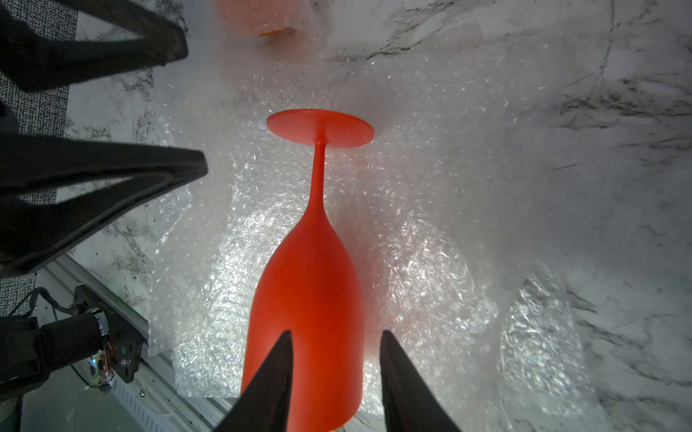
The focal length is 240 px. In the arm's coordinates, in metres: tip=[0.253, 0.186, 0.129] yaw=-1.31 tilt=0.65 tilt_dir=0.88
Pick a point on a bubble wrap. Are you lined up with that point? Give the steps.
Bubble wrap: pixel (429, 192)
Going straight down, the gripper lands at: (395, 282)
Offset right in the picture ≈ 0.028 m
Offset up in the picture ≈ 0.069 m
Picture right, in the arm's axes = (cos(yaw), sin(yaw)) = (cos(-1.31), sin(-1.31)) = (0.258, -0.966)
Picture up, in the arm's axes = (-sin(yaw), cos(yaw)) = (0.966, 0.258)
Move = offset right · picture right + offset up · picture up = 0.028 · (0.258, -0.966) + 0.069 · (0.966, 0.258) = (0.074, -0.009) m
Goal = tip + move = (0.253, 0.186) + (0.074, -0.009) = (0.327, 0.177) m
Length of the move = √(0.074² + (-0.009)²) = 0.075 m
Lined up (within 0.02 m)? 0.075 ≥ 0.02, so no
